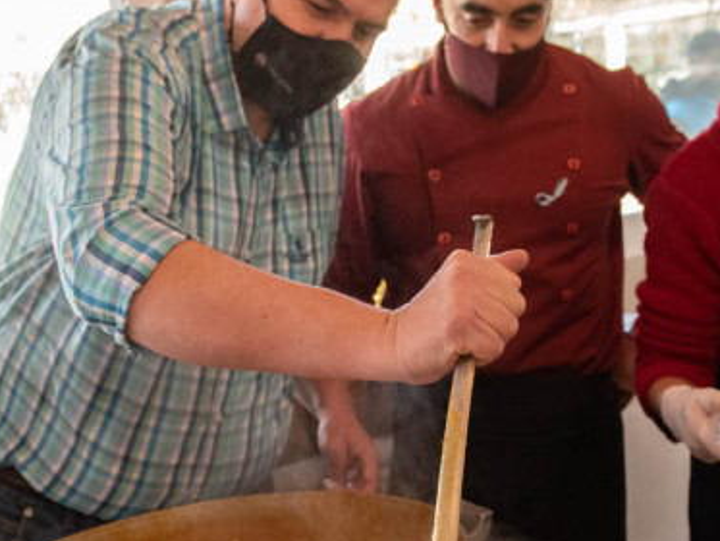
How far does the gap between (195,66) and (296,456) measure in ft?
2.67

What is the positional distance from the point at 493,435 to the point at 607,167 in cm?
61

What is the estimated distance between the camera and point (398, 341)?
1.14 metres

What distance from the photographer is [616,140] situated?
2.29 meters

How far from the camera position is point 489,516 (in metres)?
1.34

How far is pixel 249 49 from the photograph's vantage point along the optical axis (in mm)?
1539

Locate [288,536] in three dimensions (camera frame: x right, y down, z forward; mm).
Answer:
(-99, 371, 1502)

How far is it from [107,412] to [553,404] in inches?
40.7

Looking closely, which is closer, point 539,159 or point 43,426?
point 43,426

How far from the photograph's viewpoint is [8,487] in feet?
5.21

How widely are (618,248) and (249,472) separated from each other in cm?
110

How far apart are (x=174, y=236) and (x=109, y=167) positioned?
16 cm

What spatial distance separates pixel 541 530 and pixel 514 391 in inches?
12.4

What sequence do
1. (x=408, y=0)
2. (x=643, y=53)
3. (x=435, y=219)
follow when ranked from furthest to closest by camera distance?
(x=643, y=53), (x=408, y=0), (x=435, y=219)

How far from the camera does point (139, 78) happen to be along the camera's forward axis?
1409mm

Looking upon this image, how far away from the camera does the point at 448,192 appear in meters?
2.18

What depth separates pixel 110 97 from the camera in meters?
1.38

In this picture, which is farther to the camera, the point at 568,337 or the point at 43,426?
the point at 568,337

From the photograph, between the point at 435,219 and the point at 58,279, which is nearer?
the point at 58,279

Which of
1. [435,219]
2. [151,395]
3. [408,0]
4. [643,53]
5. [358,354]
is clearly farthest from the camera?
[643,53]

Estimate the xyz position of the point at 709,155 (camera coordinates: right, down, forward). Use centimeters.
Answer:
(66, -21, 204)

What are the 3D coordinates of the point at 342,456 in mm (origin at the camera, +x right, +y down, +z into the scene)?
(-29, 316, 1826)

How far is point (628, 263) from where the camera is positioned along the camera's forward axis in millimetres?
3975
